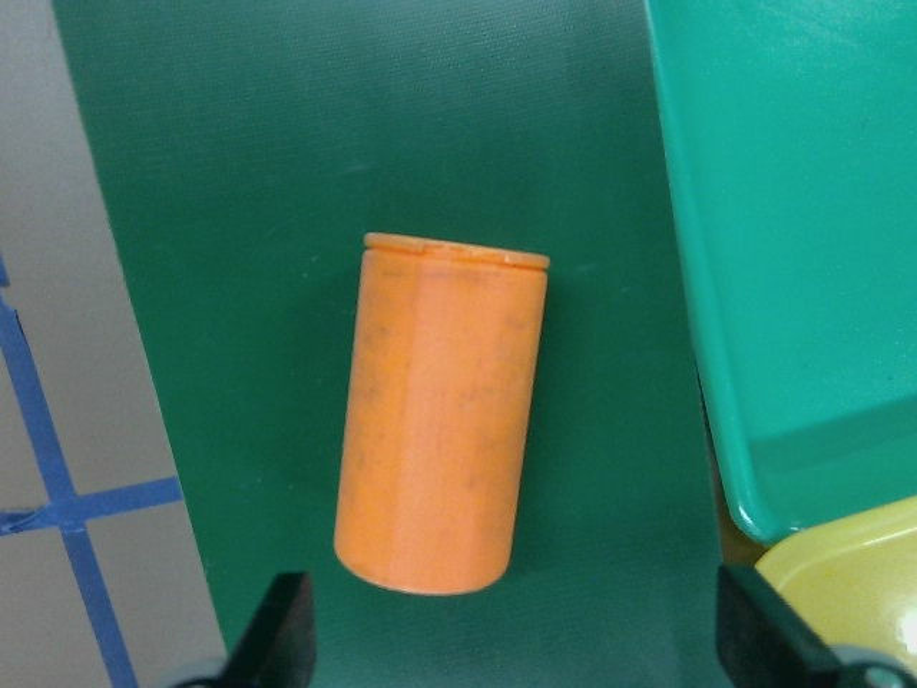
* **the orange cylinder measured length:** 80 millimeters.
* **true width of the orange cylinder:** 44 millimeters.
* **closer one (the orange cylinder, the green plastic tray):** The orange cylinder.
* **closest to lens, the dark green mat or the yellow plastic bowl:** The dark green mat.
